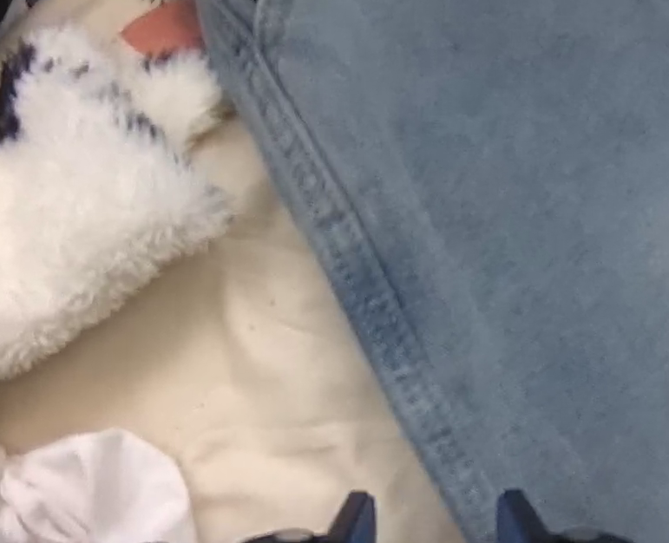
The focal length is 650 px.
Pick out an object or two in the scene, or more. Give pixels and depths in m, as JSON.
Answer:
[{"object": "cream printed sheet", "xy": [275, 369], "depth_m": 0.210}, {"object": "crumpled white cloth", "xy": [93, 491], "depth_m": 0.185}]

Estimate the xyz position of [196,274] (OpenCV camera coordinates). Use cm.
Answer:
(-4.8, 0.1, 22.0)

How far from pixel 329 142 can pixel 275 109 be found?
0.023 meters

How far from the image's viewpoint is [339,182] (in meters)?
0.197

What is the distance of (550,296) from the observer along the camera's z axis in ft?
0.610

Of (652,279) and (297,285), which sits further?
(297,285)

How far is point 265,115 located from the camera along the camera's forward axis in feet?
0.679

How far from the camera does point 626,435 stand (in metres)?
0.174

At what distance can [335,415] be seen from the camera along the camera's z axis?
0.666 feet

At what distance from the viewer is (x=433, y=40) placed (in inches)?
9.15

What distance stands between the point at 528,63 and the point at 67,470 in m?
0.215

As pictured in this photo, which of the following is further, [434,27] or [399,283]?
[434,27]

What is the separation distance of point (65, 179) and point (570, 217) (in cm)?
15.9

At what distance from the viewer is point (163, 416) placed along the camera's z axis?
8.27 inches

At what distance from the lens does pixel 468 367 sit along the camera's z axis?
18.6cm

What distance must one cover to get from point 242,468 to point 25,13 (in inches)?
8.72

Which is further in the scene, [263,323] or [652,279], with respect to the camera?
[263,323]

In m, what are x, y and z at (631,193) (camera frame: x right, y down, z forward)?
(0.098, -0.028, 0.196)
